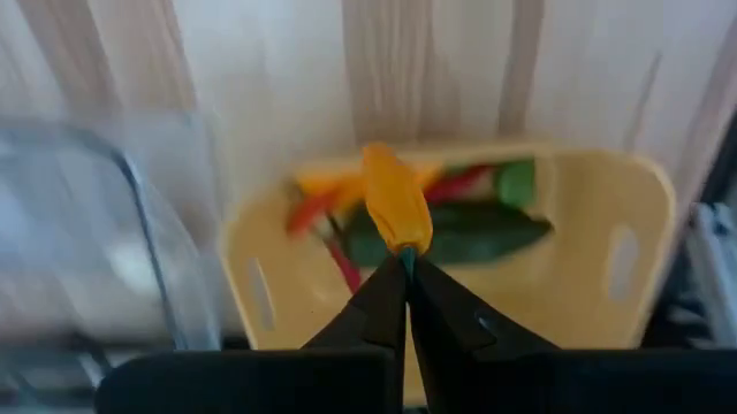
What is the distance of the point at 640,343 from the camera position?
0.301 metres

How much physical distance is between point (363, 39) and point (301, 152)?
7.4 centimetres

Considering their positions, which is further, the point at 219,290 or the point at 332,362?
the point at 219,290

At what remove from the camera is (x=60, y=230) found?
25.1cm

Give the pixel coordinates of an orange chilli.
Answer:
[395, 206]

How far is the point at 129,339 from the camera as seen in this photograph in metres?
0.298

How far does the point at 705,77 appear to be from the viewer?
0.700 feet

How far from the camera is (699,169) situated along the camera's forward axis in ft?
0.787

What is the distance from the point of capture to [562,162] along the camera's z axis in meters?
0.225

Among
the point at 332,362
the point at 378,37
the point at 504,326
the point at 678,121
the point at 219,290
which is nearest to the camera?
the point at 332,362

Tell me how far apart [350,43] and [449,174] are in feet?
0.302

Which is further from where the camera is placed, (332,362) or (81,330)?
(81,330)

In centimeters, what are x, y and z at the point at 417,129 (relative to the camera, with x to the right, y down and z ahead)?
(2.7, -4.9, 22.4)

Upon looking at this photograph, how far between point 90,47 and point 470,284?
10.85 inches

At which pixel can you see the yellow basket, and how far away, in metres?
(599, 230), 0.210 metres

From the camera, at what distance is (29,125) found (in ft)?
0.715

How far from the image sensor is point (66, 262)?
264 millimetres

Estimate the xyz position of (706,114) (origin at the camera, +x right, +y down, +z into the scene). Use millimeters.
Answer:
(202, -58, 223)

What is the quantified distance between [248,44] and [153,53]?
2.06 inches
